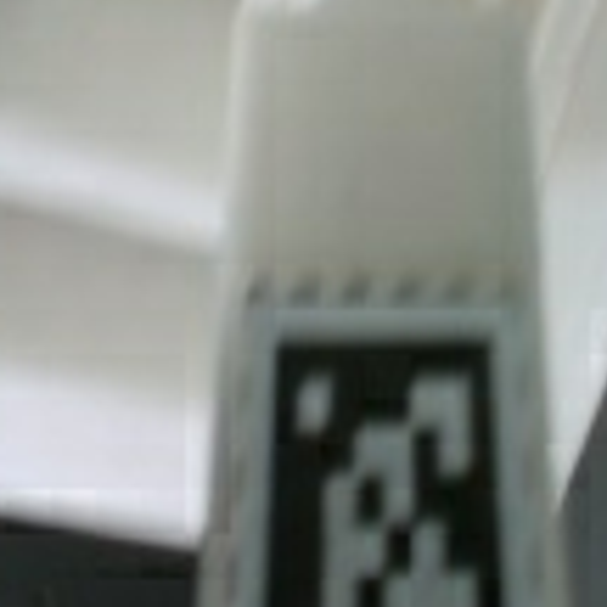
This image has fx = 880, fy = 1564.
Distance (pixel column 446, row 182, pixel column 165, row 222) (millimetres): 62
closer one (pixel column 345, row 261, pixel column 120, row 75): pixel column 345, row 261
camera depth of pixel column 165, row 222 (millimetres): 136
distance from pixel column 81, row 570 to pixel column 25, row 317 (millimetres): 100
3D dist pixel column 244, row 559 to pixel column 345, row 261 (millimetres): 18
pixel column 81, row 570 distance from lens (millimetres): 231
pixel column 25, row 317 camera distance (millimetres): 138
